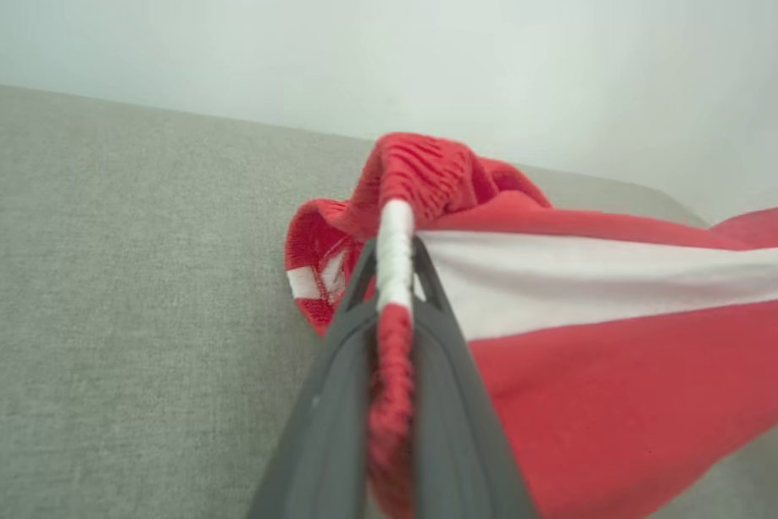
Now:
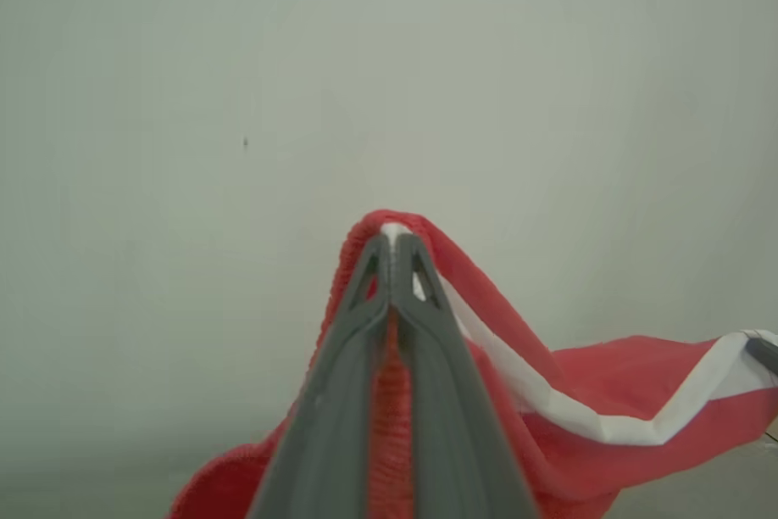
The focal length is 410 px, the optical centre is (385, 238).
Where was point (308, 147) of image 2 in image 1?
out of view
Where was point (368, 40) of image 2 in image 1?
out of view
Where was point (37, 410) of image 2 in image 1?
[114, 51]
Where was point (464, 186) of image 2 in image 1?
out of view
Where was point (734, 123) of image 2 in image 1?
out of view
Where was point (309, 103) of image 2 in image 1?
out of view
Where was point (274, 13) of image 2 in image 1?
out of view
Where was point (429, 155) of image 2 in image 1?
out of view
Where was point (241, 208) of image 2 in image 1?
out of view
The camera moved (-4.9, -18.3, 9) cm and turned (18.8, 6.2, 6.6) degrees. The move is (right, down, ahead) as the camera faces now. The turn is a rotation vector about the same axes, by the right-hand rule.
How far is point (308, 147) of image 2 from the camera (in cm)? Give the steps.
Match in image 1: out of view, so can't triangulate
Estimated depth ≈ 39.8 cm
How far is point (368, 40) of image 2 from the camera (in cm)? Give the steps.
Match in image 1: out of view, so can't triangulate
Estimated depth ≈ 38.9 cm
